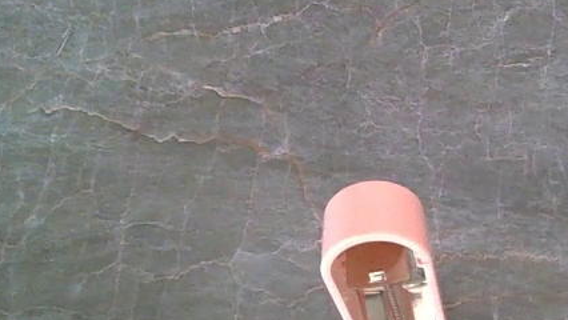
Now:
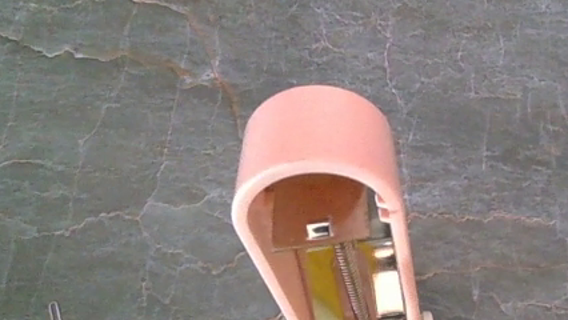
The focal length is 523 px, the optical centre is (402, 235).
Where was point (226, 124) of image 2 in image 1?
[294, 189]
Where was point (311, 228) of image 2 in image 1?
[371, 276]
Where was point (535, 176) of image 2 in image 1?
[540, 222]
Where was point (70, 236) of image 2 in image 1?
[178, 280]
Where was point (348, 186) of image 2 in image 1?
[395, 247]
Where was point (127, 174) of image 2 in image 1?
[220, 230]
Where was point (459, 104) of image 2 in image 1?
[477, 166]
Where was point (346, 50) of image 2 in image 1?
[386, 126]
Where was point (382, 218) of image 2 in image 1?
[418, 265]
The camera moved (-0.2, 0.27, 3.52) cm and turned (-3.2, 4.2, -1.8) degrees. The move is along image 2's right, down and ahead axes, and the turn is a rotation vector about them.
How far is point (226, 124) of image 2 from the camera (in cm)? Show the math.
Same point in image 1: (294, 189)
Lens distortion: small
With the camera's turn undone = (294, 189) rotated by (3.2, -4.2, 1.8) degrees = (254, 154)
Parallax in y = 154 - 124 = 30 px
Pixels from centre = 154 - 235 = -81 px
Depth = (focal length * move down - pixels from centre * move ahead) / parallax = (523 * 0.27 - (-81) * 3.52) / 30 = (141.21 - (-285.12)) / 30 = 426.33 / 30 = 14.2 cm
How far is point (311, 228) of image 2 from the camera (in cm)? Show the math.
Same point in image 1: (371, 276)
Lens distortion: small
With the camera's turn undone = (371, 276) rotated by (3.2, -4.2, 1.8) degrees = (332, 245)
Parallax in x = 332 - 311 = 21 px
Pixels from centre = 332 - 402 = -70 px
Depth = (focal length * move right - pixels from centre * move ahead) / parallax = (523 * (-0.2) - (-70) * 3.52) / 21 = (-104.6 - (-246.4)) / 21 = 141.8 / 21 = 6.8 cm
